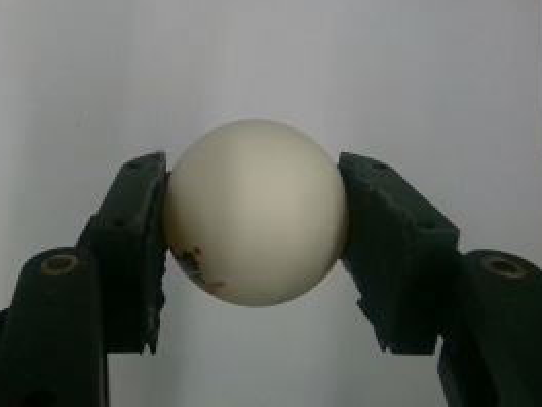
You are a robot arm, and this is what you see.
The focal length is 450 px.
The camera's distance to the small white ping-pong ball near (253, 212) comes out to 74 mm.
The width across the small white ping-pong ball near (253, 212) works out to 34 mm.
